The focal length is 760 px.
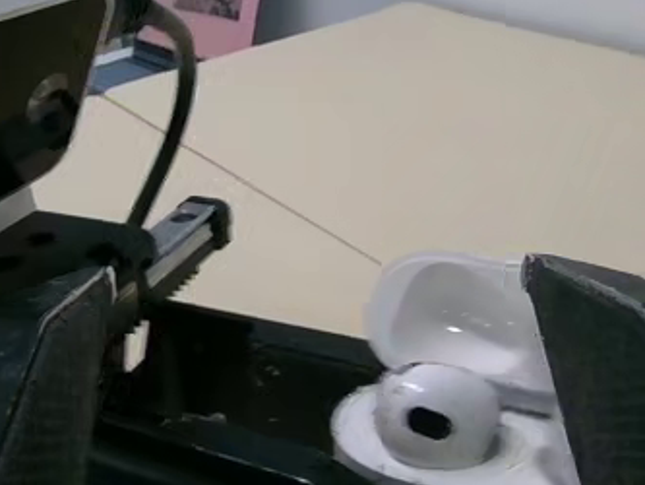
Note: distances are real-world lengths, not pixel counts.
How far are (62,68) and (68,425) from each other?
64 millimetres

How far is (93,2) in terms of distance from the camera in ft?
0.377

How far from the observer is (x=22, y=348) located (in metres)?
0.072

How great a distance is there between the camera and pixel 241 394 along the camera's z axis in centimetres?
13.3

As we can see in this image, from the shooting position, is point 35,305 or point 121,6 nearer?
point 35,305

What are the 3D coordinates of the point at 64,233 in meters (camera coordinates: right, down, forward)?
(-0.049, -0.002, 0.140)

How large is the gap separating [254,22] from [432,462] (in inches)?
37.85

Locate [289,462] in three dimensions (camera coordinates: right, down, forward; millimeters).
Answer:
(-4, 29, 100)

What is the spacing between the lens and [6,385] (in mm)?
67

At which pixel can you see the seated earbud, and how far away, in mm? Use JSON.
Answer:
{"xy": [436, 410], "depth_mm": 97}

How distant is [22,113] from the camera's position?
0.382 ft

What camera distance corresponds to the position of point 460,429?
0.097 metres

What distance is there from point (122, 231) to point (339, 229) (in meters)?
0.316

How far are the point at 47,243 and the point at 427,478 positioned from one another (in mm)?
81

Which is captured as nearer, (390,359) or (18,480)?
(18,480)

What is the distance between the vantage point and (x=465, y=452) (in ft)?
0.319

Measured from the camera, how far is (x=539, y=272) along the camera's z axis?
0.104 m

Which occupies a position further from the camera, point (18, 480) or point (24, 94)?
point (24, 94)
